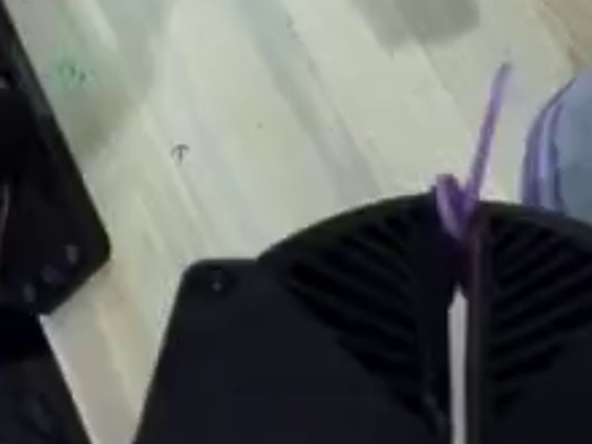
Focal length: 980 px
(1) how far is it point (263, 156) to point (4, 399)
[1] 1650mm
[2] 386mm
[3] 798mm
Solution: 1
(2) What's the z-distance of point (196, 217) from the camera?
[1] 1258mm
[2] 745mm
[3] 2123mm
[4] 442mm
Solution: 4
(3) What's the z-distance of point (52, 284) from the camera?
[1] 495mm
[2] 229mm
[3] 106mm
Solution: 1
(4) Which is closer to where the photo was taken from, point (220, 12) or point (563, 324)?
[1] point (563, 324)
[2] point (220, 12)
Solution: 1
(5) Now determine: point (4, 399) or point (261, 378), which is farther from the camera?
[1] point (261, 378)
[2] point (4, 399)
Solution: 2
